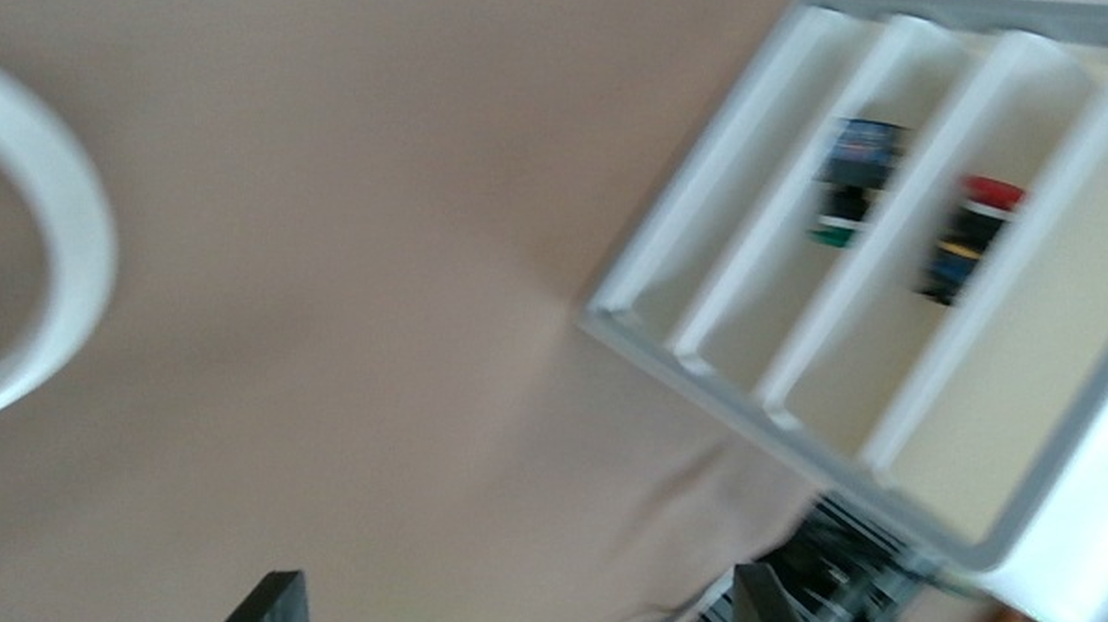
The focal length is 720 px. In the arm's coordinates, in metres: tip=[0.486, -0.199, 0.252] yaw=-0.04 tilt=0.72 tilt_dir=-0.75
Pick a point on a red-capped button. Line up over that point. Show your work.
Red-capped button: at (969, 222)
Spot straight below the gripper: (251, 217)
Offset right in the image ≈ 0.369 m
Offset up in the image ≈ -0.041 m
Image right, in the arm's axes = (cos(yaw), sin(yaw)) = (cos(-0.04), sin(-0.04)) = (0.999, -0.040)
Image up, in the arm's axes = (-sin(yaw), cos(yaw)) = (0.040, 0.999)
Move = offset right × image right + offset up × image up = 0.369 × (0.999, -0.040) + (-0.041) × (0.040, 0.999) = (0.367, -0.056) m
Target = tip + move = (0.486, -0.199) + (0.367, -0.056) = (0.853, -0.255) m
Distance to move = √(0.367² + (-0.056)²) = 0.371 m
Already lined up (within 0.02 m)? 0.371 ≥ 0.02, so no
